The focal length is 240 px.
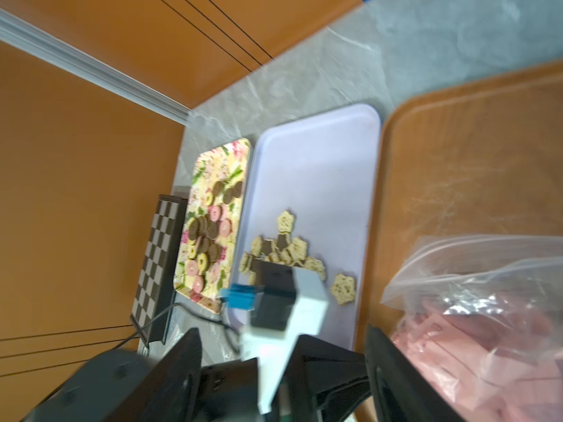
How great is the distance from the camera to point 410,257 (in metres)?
0.22

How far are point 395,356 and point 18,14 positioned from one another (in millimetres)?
839

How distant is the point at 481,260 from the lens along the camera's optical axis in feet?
0.61

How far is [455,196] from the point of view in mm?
207

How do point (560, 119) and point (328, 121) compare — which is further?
point (328, 121)

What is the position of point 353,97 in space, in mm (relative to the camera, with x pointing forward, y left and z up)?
(306, -95, 139)

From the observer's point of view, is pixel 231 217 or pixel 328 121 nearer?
pixel 328 121

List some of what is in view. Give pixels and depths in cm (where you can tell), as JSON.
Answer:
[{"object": "brown tray", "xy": [501, 146], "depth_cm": 19.1}, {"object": "clear ziploc bag", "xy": [501, 263]}, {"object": "lilac tray", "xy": [318, 164], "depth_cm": 32.3}, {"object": "floral tray", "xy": [223, 157], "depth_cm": 51.3}]

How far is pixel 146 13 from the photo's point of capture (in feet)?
1.44

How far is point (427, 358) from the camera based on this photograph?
175 mm

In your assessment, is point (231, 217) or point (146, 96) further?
point (146, 96)

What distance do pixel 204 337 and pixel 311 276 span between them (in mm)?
365

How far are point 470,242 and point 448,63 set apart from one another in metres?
0.17

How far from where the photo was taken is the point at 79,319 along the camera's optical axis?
2.037 ft

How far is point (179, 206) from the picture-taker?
1.810 ft

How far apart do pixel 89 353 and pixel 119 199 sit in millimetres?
387

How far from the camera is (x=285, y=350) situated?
6.17 inches

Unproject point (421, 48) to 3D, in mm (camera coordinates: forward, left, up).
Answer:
(256, -154, 168)
